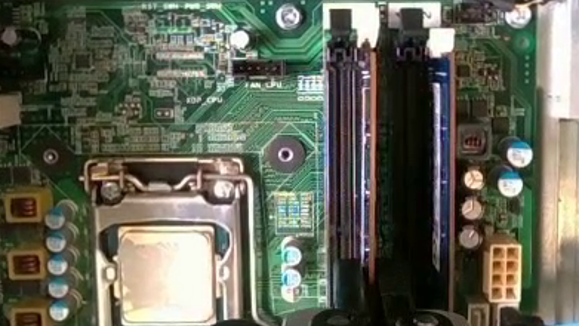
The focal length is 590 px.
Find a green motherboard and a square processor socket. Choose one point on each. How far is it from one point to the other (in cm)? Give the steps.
Green motherboard: at (96, 180), depth ≈ 18.4 cm
Square processor socket: at (166, 264), depth ≈ 18.4 cm
Offset across the image ≈ 3.4 cm
Depth offset = 18.4 - 18.4 = 0.0 cm
Total distance = √(offset across the image² + depth offset²) = √(3.4² + 0.0²) = 3.4 cm
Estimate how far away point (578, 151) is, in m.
0.205
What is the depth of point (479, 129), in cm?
18.2
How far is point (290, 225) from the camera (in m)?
0.188
